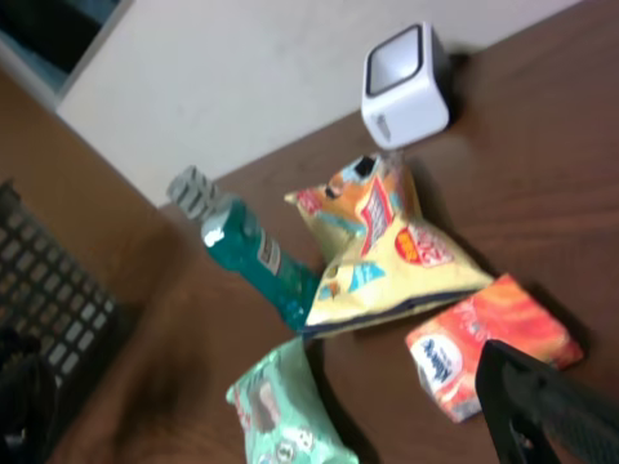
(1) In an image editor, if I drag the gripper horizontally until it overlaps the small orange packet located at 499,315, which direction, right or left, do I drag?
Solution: right
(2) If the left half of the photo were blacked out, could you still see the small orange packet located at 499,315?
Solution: yes
